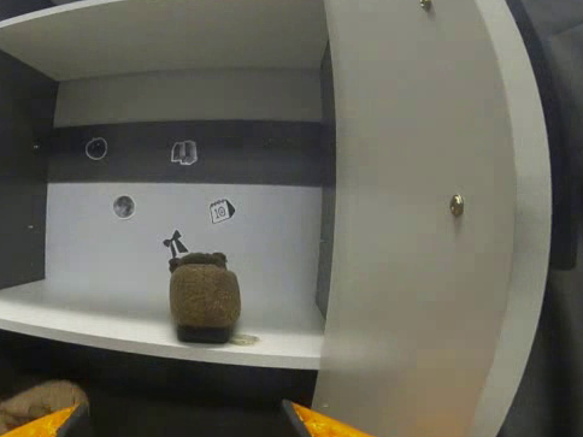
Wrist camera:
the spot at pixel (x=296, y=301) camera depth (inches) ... 23.7
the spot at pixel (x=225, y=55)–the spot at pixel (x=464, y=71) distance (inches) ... 21.0
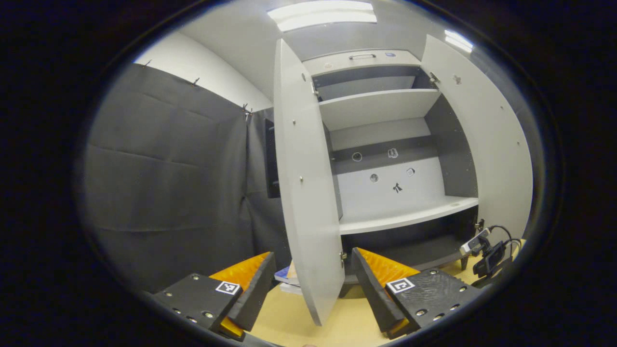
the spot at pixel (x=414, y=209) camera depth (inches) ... 21.3
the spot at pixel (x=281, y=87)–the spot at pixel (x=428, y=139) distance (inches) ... 26.5
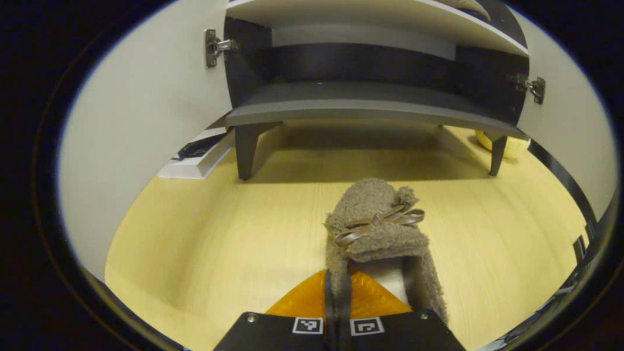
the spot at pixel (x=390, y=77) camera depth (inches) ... 14.4
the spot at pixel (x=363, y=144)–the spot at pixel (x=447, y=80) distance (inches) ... 12.9
